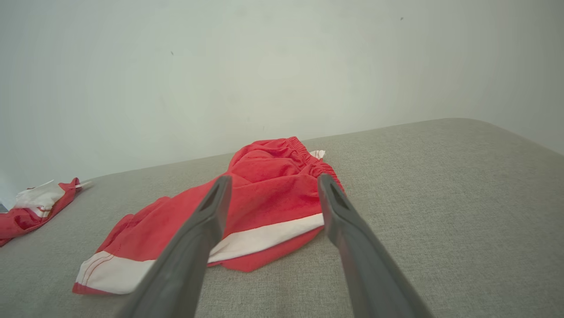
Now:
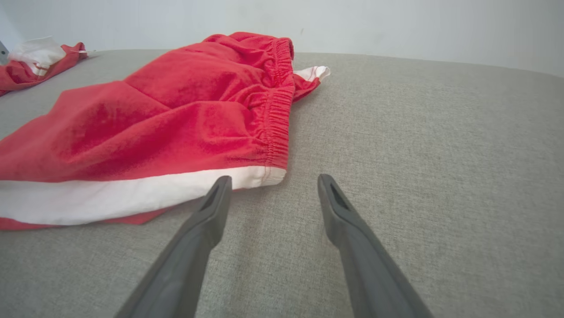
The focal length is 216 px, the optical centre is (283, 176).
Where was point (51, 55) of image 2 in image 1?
[53, 196]
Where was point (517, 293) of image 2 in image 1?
[462, 300]
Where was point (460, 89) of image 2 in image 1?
[388, 154]
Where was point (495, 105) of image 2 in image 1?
[415, 161]
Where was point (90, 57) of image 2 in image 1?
[85, 188]
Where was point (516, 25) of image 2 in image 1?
[416, 90]
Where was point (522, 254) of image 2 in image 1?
[458, 270]
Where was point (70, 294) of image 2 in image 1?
out of view
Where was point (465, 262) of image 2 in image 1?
[422, 288]
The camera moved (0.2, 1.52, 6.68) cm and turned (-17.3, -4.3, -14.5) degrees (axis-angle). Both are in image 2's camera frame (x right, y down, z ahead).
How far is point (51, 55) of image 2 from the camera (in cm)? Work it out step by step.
In image 1: (53, 196)
Lens distortion: too large to triangulate
Depth by eye: about 36.5 cm
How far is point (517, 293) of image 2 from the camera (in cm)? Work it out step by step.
In image 1: (462, 300)
Lens distortion: too large to triangulate
Depth by eye: about 10.8 cm
